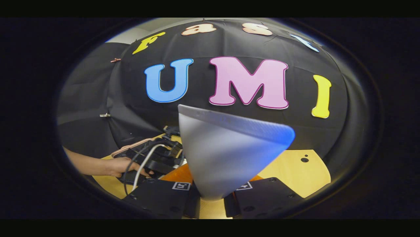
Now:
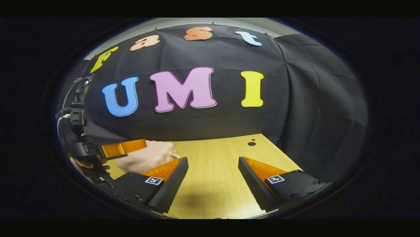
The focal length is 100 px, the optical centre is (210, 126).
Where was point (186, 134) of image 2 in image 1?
hidden
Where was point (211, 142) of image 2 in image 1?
hidden
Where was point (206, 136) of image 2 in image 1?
hidden
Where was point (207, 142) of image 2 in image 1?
hidden
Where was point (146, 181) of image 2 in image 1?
on the gripper
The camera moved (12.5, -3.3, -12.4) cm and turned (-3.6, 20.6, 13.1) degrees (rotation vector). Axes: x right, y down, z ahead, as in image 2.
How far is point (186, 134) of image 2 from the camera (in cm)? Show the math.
In image 1: hidden, so can't triangulate
Depth ≈ 67.7 cm
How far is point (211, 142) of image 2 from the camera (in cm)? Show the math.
In image 1: hidden, so can't triangulate
Depth ≈ 69.4 cm
